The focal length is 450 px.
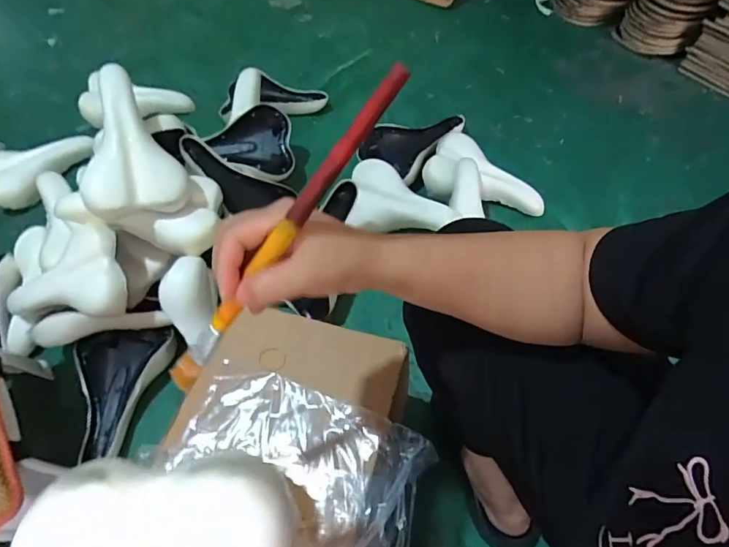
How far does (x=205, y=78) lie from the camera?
1.252 meters

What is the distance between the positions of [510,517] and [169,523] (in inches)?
18.51

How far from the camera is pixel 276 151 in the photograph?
102.8cm

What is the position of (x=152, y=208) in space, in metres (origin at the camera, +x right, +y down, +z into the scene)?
(-0.342, -0.107, 0.748)

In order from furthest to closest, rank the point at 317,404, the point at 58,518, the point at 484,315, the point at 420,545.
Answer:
the point at 420,545, the point at 317,404, the point at 484,315, the point at 58,518

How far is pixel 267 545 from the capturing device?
0.278 meters

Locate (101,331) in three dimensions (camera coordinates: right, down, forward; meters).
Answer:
(-0.460, 0.101, 0.819)

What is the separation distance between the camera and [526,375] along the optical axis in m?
0.416

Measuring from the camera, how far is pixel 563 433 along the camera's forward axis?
40.4 cm

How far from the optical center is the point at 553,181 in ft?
3.314

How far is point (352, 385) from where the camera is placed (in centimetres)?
59.3

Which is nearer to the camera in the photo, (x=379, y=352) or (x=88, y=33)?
(x=379, y=352)

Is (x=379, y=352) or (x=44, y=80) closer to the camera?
(x=379, y=352)

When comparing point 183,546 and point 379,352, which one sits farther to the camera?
point 379,352

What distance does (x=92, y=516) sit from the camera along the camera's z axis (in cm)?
27.5

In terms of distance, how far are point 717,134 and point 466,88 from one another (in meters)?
0.611

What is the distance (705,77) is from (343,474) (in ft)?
4.297

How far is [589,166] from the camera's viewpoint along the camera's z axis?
1.023 metres

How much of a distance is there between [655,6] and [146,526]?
4.870ft

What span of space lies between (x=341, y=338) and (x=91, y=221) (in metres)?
0.481

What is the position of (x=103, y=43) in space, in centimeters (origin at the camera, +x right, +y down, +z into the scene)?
(-69.7, -61.8, 123.3)

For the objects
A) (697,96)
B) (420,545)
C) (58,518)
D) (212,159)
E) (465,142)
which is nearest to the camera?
(58,518)

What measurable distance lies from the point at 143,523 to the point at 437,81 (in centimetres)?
119.0
